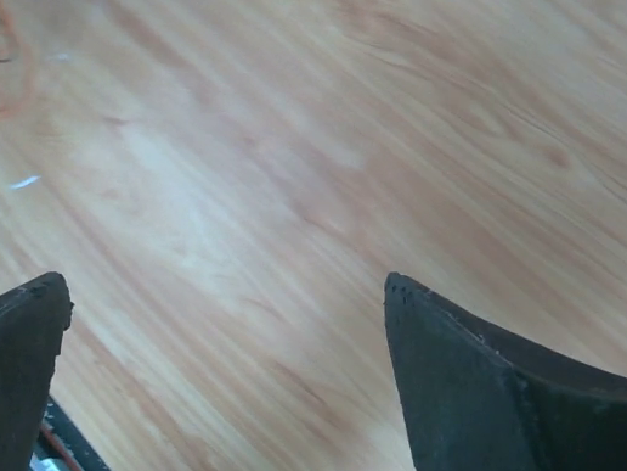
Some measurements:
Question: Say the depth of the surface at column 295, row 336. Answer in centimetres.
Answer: 35 centimeters

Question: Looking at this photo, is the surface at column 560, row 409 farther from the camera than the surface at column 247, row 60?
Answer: nope

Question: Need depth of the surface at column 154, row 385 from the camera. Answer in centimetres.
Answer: 37 centimeters

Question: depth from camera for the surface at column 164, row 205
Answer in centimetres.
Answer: 37 centimeters

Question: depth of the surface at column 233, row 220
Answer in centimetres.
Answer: 35 centimeters

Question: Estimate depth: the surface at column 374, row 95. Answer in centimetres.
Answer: 33 centimeters

